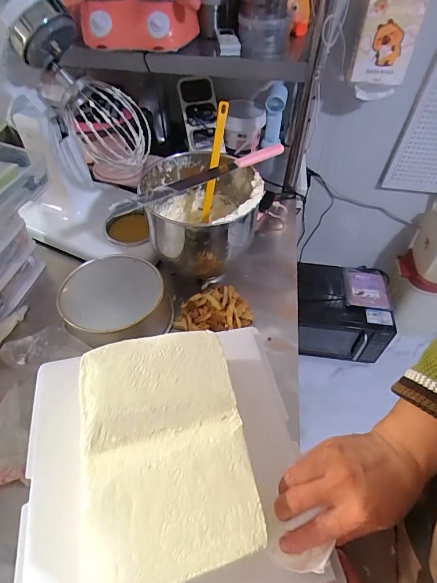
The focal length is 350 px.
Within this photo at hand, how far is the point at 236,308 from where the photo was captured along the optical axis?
672mm

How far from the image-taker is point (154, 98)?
91.1 centimetres

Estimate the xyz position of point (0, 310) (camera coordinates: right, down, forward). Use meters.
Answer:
(-0.426, 0.038, 0.684)

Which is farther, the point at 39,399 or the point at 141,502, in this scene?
the point at 39,399

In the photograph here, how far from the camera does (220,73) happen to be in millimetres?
734

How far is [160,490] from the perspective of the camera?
30.7 cm

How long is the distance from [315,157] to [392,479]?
1.022 meters

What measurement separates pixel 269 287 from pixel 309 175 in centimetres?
35.1

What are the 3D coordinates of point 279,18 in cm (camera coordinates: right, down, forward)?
(12.4, -55.3, 70.9)

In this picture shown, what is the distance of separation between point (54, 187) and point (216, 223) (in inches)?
15.78

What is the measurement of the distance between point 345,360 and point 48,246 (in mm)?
1125

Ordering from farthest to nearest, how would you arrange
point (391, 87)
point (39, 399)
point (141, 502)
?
1. point (391, 87)
2. point (39, 399)
3. point (141, 502)

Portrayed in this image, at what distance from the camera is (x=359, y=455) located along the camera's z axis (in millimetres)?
328

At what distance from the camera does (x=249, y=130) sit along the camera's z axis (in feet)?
3.120

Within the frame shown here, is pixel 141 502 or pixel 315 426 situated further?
pixel 315 426

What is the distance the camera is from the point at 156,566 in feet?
0.903

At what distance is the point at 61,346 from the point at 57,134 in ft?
1.387

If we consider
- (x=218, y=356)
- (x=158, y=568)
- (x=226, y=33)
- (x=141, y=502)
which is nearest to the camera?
(x=158, y=568)

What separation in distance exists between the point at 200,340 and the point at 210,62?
2.036 feet

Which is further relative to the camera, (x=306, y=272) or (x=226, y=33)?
(x=306, y=272)

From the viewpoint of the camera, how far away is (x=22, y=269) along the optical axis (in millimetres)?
713

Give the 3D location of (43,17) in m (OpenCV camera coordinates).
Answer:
(-0.268, -0.421, 0.538)

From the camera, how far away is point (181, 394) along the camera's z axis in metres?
0.365
